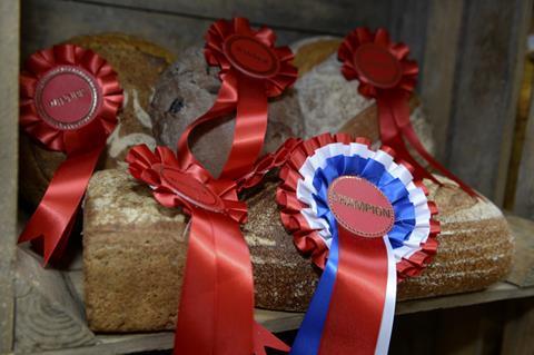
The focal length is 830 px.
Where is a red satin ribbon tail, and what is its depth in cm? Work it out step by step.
Location: (60, 204)
Endpoints: (43, 264), (99, 147)
Size in pixels = √((99 − 43)² + (264 − 147)²) = 130 px
Actual size ≈ 9.3 cm
Distance = focal length × actual size / size in pixels = 830 × 9.3 / 130 = 59.4 cm
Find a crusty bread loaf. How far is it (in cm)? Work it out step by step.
Location: (280, 270)
Endpoints: (83, 257), (511, 247)
Size in pixels = √((511 − 83)² + (257 − 247)²) = 428 px
Actual size ≈ 29.1 cm
Distance = focal length × actual size / size in pixels = 830 × 29.1 / 428 = 56.4 cm
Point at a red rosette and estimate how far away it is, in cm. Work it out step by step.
Location: (66, 127)
Endpoints: (46, 263), (75, 47)
Size in pixels = √((75 − 46)² + (263 − 47)²) = 218 px
Actual size ≈ 17.1 cm
Distance = focal length × actual size / size in pixels = 830 × 17.1 / 218 = 65.1 cm
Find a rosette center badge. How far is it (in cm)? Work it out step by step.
Location: (68, 97)
Endpoints: (37, 98), (100, 97)
Size in pixels = √((100 − 37)² + (98 − 97)²) = 63 px
Actual size ≈ 5.0 cm
Distance = focal length × actual size / size in pixels = 830 × 5.0 / 63 = 65.9 cm
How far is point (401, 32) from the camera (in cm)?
91.6
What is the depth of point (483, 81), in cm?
82.8
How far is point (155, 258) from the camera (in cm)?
54.6
